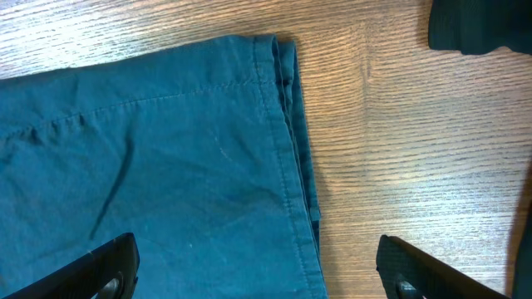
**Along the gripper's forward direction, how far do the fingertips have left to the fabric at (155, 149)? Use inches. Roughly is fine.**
4

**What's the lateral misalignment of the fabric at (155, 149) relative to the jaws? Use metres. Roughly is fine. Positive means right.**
-0.07

